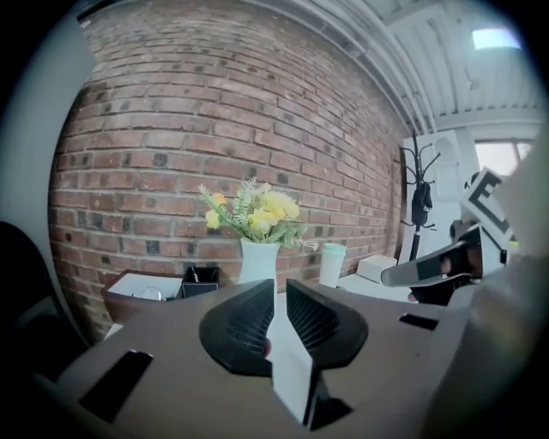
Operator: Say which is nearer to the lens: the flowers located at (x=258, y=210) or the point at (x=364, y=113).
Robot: flowers located at (x=258, y=210)
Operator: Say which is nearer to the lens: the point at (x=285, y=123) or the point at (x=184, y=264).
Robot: point at (x=184, y=264)
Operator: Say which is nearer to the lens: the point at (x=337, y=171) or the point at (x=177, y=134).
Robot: point at (x=177, y=134)
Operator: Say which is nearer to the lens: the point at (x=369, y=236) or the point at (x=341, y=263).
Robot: point at (x=341, y=263)
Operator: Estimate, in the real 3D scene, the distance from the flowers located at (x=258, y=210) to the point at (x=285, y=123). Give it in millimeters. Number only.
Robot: 375
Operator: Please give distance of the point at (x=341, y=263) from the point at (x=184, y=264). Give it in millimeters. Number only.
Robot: 514
